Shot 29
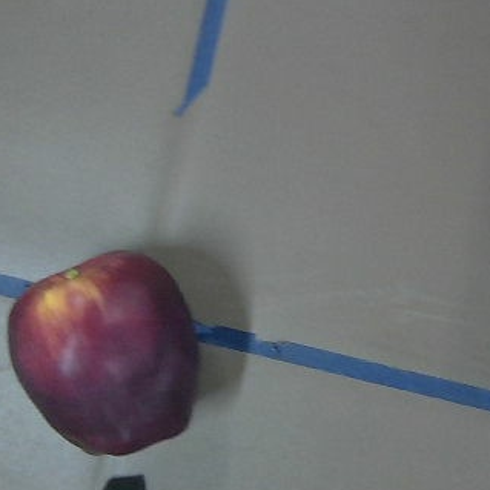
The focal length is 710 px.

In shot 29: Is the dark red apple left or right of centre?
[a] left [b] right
a
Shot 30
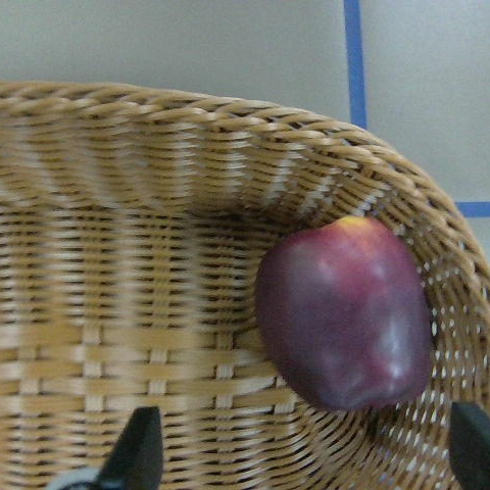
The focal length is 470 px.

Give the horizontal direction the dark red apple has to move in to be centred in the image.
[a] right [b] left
b
